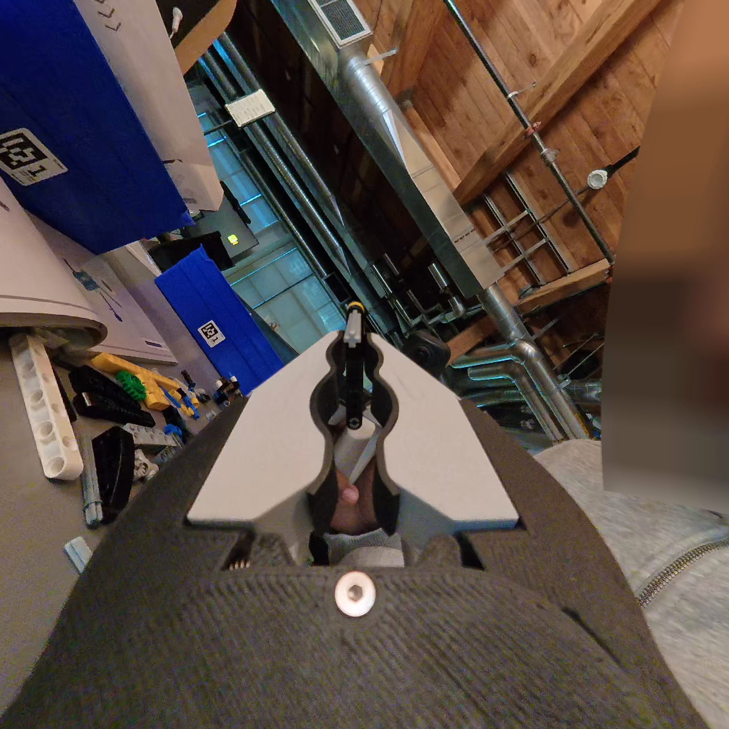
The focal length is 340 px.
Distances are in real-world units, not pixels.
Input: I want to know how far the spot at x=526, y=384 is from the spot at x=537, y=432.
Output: That's roughly 81 centimeters.
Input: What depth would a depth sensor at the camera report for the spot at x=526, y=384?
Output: Looks like 298 centimeters.
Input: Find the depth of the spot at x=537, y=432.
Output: Roughly 350 centimeters.
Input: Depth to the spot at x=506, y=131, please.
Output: Estimated at 244 centimeters.
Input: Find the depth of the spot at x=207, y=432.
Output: Its depth is about 8 centimeters.
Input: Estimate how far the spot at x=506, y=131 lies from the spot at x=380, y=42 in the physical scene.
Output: It's about 197 centimeters.
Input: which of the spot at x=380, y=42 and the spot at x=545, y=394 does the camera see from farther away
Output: The spot at x=380, y=42, it's more distant.
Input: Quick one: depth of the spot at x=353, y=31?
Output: About 264 centimeters.
